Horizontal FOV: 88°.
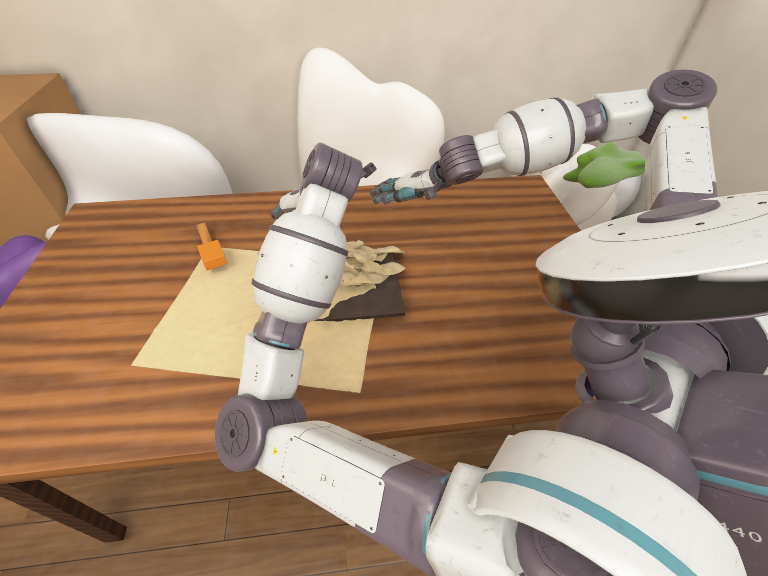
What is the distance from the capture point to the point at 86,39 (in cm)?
162.1

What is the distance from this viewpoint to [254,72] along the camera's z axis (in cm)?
178.2

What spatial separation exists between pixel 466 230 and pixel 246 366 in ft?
2.88

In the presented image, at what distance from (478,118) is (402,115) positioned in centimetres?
55.2

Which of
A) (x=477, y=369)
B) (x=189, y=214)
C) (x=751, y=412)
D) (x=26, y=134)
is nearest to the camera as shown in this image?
(x=751, y=412)

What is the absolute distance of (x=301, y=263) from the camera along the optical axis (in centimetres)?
61.2

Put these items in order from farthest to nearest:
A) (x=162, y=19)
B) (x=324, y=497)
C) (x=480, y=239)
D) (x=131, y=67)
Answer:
(x=131, y=67) → (x=162, y=19) → (x=480, y=239) → (x=324, y=497)

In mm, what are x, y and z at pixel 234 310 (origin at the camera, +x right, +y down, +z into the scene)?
(-399, 60, 1068)

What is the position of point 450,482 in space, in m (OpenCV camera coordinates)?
(0.075, 0.219, 0.451)

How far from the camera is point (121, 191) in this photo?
1609mm

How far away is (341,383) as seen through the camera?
919 millimetres

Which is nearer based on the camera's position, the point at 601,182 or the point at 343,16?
the point at 601,182

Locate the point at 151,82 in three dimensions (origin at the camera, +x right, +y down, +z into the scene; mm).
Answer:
(-1023, -904, 1762)

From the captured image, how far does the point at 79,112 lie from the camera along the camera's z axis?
5.863 feet

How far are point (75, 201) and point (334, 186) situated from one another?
1.57 metres

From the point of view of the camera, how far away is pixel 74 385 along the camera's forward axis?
914mm

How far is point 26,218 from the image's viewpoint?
5.232ft

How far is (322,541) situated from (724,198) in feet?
4.75

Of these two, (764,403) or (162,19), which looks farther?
(162,19)

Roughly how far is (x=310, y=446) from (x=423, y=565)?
201 mm

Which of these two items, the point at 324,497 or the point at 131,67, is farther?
the point at 131,67

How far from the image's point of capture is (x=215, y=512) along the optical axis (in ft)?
4.60

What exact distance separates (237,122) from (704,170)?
6.119 ft
